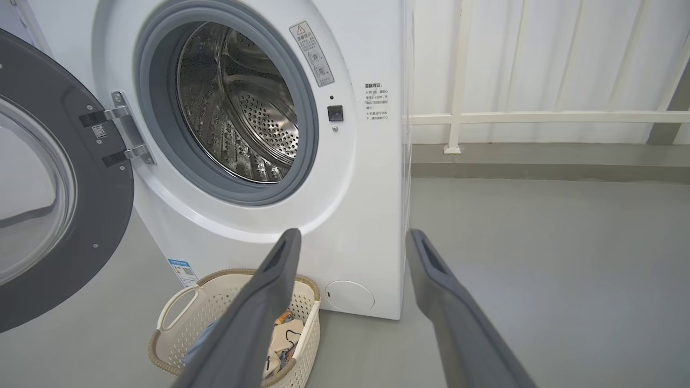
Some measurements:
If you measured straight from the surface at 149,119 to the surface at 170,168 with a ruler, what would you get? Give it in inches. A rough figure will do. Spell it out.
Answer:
four inches
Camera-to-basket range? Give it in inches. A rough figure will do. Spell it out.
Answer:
nineteen inches
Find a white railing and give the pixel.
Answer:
458,115
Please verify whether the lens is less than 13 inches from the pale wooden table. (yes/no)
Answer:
no pale wooden table in this image
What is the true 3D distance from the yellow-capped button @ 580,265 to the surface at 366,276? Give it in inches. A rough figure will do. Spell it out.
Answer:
not found
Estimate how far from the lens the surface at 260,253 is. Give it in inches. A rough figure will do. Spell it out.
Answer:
twenty-one inches
